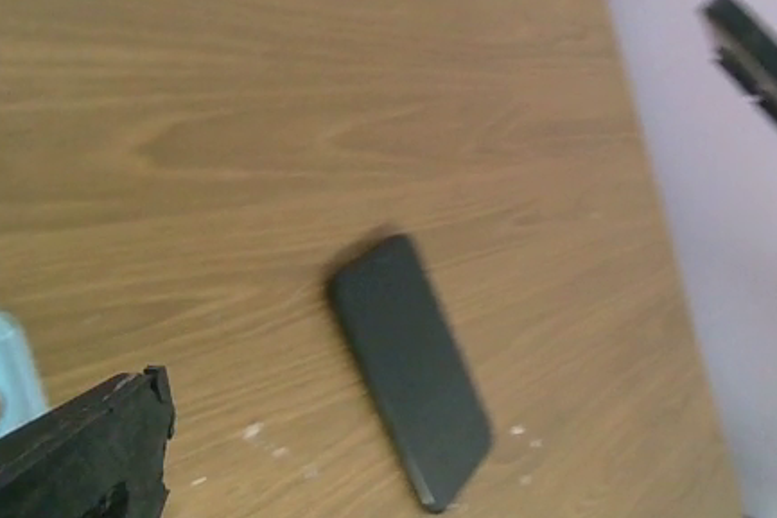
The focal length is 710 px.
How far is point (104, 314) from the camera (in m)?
0.274
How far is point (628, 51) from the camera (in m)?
0.827
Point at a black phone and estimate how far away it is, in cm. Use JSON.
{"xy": [383, 300], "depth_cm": 38.3}
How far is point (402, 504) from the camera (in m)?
0.370
